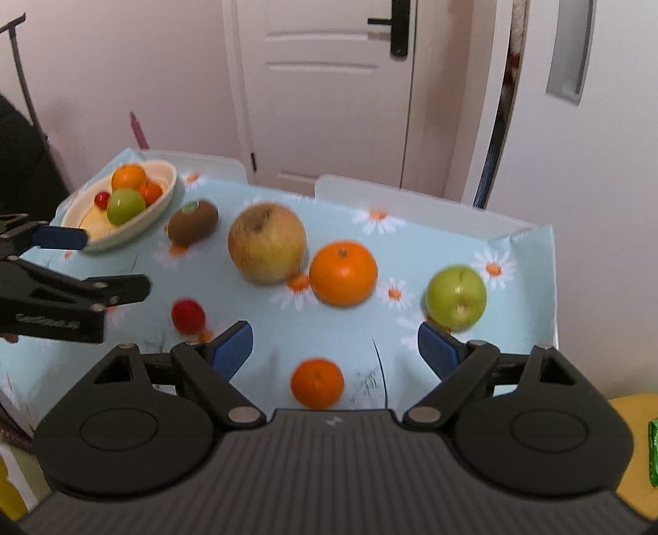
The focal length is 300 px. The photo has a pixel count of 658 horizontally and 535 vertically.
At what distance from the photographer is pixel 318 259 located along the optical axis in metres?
0.261

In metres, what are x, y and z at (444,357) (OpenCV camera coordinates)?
(0.043, 0.040, 0.107)

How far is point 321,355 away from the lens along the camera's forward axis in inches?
9.20

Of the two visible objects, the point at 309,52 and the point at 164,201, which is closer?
the point at 164,201

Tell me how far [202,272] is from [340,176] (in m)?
1.166

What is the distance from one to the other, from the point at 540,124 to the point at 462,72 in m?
0.804

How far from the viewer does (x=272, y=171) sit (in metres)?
1.519

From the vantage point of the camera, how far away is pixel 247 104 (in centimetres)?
129.6

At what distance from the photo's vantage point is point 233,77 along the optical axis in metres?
1.197

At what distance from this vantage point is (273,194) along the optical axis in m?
0.389

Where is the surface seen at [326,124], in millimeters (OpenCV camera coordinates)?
(-25, -545, 1234)

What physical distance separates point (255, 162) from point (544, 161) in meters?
1.432

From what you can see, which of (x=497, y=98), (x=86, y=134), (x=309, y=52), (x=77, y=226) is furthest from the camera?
(x=309, y=52)

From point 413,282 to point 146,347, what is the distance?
0.843 ft

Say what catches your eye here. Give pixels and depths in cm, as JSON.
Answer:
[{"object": "kiwi", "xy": [192, 220], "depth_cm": 31.4}, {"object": "green apple", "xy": [455, 297], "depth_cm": 22.3}, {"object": "small tangerine", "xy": [318, 384], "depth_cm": 18.6}, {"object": "red tomato", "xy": [188, 316], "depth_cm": 22.8}, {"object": "big yellow-brown apple", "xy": [267, 243], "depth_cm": 24.8}, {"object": "cream bowl", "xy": [167, 175], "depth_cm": 40.6}]

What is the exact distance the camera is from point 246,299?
0.900 feet

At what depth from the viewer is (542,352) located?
0.076 meters

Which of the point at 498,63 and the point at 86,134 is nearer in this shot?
the point at 498,63
